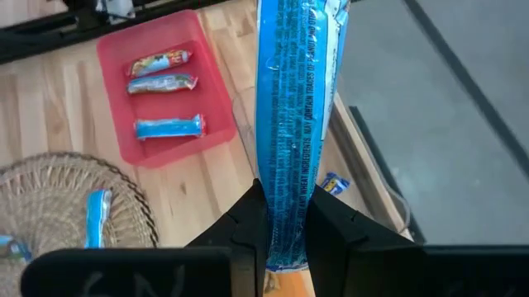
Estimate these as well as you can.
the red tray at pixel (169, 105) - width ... 20 centimeters
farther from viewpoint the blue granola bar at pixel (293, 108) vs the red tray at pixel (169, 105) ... the red tray
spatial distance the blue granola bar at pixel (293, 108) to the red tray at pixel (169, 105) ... 46 centimeters
